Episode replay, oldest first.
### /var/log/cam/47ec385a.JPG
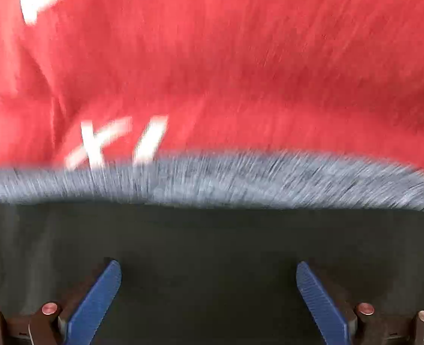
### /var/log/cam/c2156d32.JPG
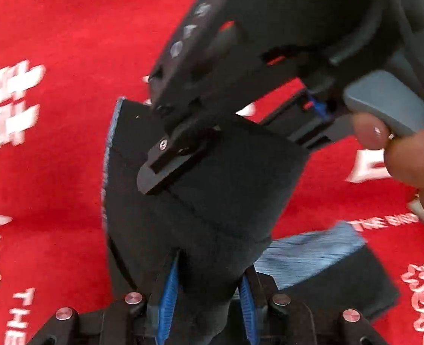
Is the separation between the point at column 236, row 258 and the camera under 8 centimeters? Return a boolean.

false

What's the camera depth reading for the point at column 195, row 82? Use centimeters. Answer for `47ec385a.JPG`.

approx. 16.7 centimeters

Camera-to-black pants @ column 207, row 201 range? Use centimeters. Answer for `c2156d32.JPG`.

approx. 10.9 centimeters

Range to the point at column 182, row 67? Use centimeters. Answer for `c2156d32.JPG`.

approx. 7.0 centimeters

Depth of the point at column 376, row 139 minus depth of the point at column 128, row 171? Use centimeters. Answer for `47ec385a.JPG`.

approx. 3.0 centimeters

